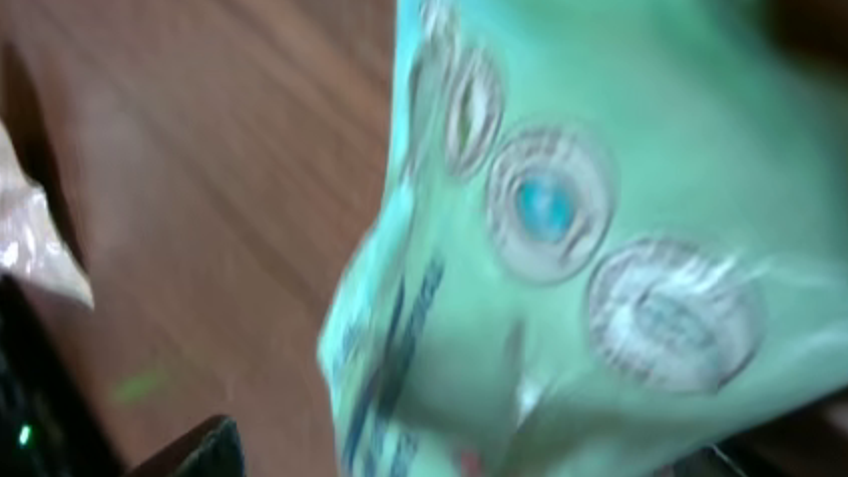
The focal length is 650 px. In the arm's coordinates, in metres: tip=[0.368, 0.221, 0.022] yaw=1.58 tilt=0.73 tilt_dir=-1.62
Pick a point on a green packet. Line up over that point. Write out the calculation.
Green packet: at (676, 239)
Spot straight below the gripper: (484, 428)
Error right in the picture ≈ 0.023 m
Error up in the picture ≈ 0.037 m
Picture right, in the arm's axes = (cos(yaw), sin(yaw)) = (cos(1.58), sin(1.58)) = (-0.009, 1.000)
Picture up, in the arm's axes = (-sin(yaw), cos(yaw)) = (-1.000, -0.009)
Move = error right · picture right + error up · picture up = 0.023 · (-0.009, 1.000) + 0.037 · (-1.000, -0.009) = (-0.037, 0.023) m
Goal = tip + move = (0.368, 0.221) + (-0.037, 0.023) = (0.331, 0.244) m
Length of the move = √((-0.037)² + 0.023²) = 0.044 m
Lined up before the move (within 0.02 m)? 0.044 ≥ 0.02, so no
